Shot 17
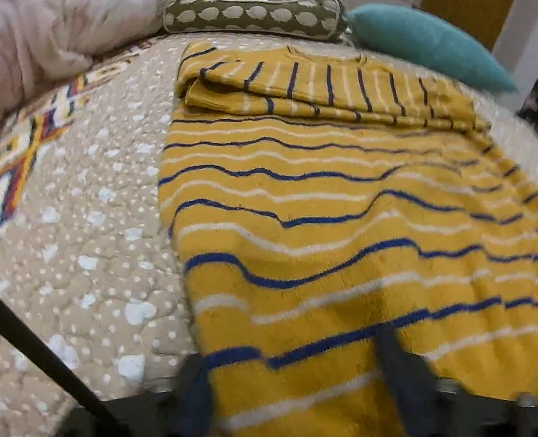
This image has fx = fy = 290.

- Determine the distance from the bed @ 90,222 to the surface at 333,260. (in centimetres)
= 11.9
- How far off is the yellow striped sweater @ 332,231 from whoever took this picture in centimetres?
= 14.3
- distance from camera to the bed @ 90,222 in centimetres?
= 12.1
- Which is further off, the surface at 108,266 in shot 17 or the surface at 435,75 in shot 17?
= surface at 435,75 in shot 17
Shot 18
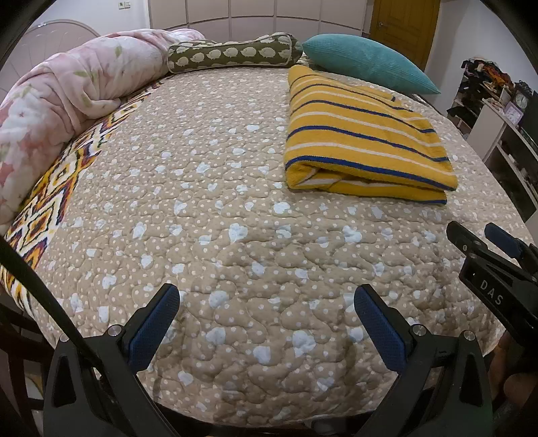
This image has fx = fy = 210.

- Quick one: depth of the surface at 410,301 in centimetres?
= 13.6
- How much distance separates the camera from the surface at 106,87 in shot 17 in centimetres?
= 25.9
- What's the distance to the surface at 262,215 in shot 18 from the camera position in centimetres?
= 18.4
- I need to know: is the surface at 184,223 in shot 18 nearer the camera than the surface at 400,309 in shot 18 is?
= no
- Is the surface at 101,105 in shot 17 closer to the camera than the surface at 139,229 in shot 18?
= no
